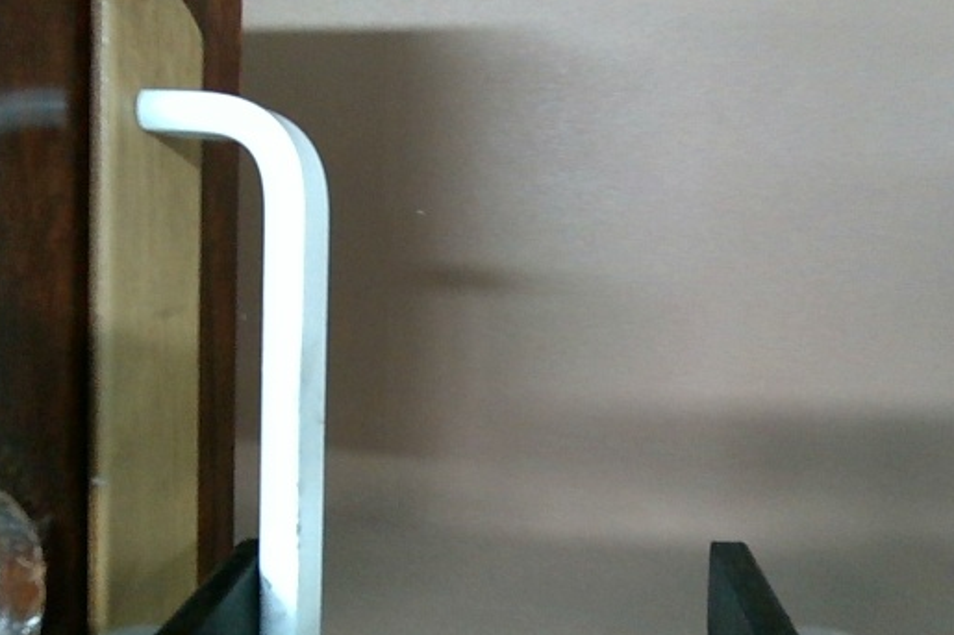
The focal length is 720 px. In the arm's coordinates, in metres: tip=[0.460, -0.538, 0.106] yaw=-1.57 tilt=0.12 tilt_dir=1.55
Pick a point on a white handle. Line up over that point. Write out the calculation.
White handle: at (199, 113)
Where the gripper would land: (555, 421)
Error right in the picture ≈ -0.048 m
Error up in the picture ≈ 0.097 m
Picture right, in the arm's axes = (cos(yaw), sin(yaw)) = (cos(-1.57), sin(-1.57)) = (0.001, -1.000)
Picture up, in the arm's axes = (-sin(yaw), cos(yaw)) = (1.000, 0.001)
Move = error right × picture right + error up × picture up = -0.048 × (0.001, -1.000) + 0.097 × (1.000, 0.001) = (0.097, 0.048) m
Goal = tip + move = (0.460, -0.538) + (0.097, 0.048) = (0.557, -0.490) m
Distance to move = √(0.097² + 0.048²) = 0.108 m
Lined up to begin with (within 0.02 m)? 0.108 ≥ 0.02, so no
